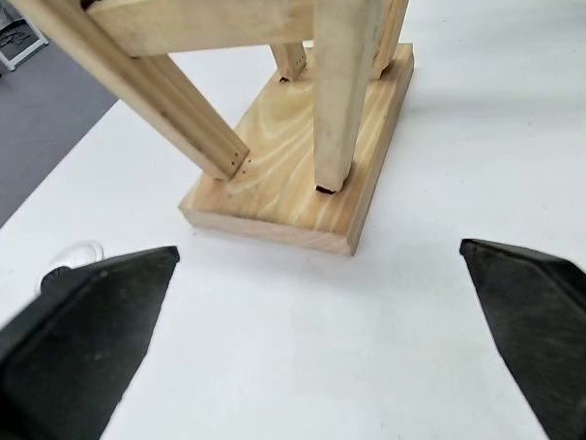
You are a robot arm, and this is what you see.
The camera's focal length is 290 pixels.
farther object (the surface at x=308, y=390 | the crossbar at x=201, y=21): The surface at x=308, y=390.
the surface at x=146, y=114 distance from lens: 172 millimeters.
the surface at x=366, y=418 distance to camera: 134 millimeters.
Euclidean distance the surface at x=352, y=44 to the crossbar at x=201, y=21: 62 millimeters.
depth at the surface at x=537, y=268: 63 millimeters.
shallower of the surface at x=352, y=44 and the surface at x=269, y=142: The surface at x=352, y=44.
